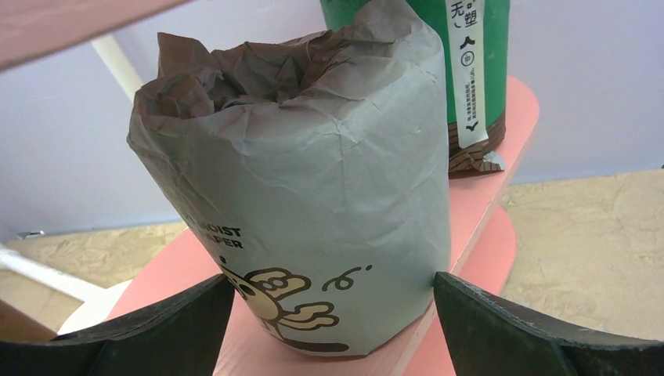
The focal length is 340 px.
Q1. If a sensor reports each object's distance from the lens in meters, which reading would be lower, the green-wrapped roll near [492, 66] or the grey roll near [305, 180]?
a. the green-wrapped roll b. the grey roll
A1. b

Q2. Suppose the lens is sharp at the distance of the green-wrapped roll near [492, 66]. Is the grey roll near [305, 180] blurry from being in front of the focus or behind the focus?
a. in front of the focus b. behind the focus
A2. a

Q3. Would tapping the green-wrapped roll near [492, 66] from the left move it closer to the middle of the image?
a. yes b. no
A3. b

Q4. In the image, which direction should the green-wrapped roll near [492, 66] be nudged to increase its distance from the grey roll near [305, 180], right or left?
a. right b. left
A4. a

